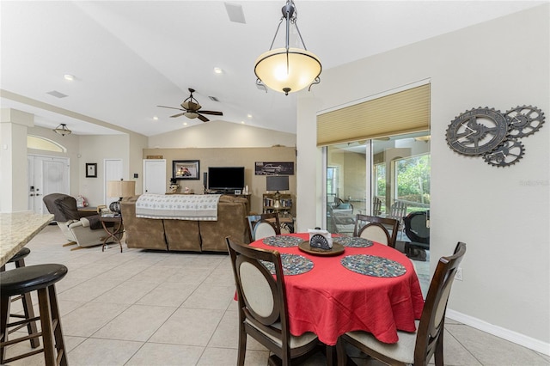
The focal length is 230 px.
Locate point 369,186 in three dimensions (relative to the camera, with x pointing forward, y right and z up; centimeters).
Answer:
(299, 123, -4)

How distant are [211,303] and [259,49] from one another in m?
3.12

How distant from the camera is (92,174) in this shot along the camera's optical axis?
773 centimetres

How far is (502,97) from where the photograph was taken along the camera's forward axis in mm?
1909

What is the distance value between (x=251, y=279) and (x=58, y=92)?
605 cm

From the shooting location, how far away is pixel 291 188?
25.9 ft

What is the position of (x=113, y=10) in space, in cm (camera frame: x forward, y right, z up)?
(289, -204, 216)

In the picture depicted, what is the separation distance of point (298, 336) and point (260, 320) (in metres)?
0.23

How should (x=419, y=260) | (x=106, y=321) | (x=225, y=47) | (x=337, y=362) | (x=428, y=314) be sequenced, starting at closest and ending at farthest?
(x=428, y=314) < (x=337, y=362) < (x=106, y=321) < (x=419, y=260) < (x=225, y=47)

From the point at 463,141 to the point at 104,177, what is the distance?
934cm

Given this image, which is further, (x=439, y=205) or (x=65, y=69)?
(x=65, y=69)

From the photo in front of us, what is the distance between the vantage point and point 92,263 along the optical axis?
3566 mm

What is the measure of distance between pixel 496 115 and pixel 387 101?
98 centimetres

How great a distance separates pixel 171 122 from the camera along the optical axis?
24.9 ft

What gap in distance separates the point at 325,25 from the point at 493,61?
4.97 feet

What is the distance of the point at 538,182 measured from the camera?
1780 millimetres

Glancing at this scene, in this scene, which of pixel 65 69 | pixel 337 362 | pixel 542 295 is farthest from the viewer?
pixel 65 69

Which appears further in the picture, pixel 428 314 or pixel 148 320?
pixel 148 320

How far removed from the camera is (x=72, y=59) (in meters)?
3.87

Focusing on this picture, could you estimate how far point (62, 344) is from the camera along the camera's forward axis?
145 centimetres

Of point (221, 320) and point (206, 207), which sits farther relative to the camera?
point (206, 207)

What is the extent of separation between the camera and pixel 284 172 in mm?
7863

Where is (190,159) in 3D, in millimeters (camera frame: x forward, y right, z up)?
(8180, -3007, 840)
